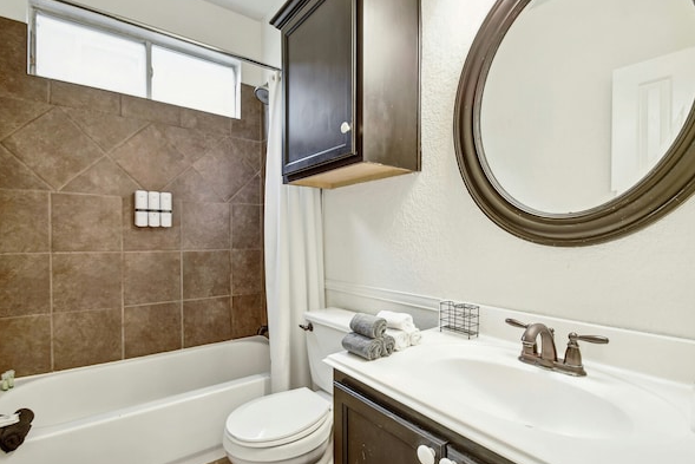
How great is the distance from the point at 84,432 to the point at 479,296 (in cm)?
174

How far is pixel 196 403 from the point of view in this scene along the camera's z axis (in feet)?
5.20

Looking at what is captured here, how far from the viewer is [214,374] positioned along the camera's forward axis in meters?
2.20

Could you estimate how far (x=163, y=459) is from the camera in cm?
151

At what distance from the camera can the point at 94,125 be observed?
6.20 feet

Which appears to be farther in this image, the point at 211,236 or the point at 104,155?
the point at 211,236

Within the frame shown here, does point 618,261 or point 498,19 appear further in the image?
point 498,19

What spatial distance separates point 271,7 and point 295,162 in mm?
1605

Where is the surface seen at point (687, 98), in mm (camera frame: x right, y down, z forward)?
(805, -316, 795)

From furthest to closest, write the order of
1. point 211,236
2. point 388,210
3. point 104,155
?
1. point 211,236
2. point 104,155
3. point 388,210

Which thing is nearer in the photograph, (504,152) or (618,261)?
(618,261)

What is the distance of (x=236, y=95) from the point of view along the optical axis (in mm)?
2487

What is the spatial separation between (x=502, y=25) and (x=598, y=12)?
259 millimetres

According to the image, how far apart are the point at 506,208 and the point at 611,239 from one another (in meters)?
0.28

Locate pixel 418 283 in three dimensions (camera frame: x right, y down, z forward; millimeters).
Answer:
(302, 225, 1378)

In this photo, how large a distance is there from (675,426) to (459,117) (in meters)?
1.01

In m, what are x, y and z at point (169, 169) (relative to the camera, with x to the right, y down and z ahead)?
(-1.21, -0.42, 2.13)

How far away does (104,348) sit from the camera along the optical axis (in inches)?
74.5

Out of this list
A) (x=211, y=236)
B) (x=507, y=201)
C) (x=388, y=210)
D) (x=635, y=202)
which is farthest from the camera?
(x=211, y=236)

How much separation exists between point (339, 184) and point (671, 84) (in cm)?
128

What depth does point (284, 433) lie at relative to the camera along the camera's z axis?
1174 millimetres

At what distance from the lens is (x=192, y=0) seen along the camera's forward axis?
2.23 metres

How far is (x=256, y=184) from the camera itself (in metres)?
2.51
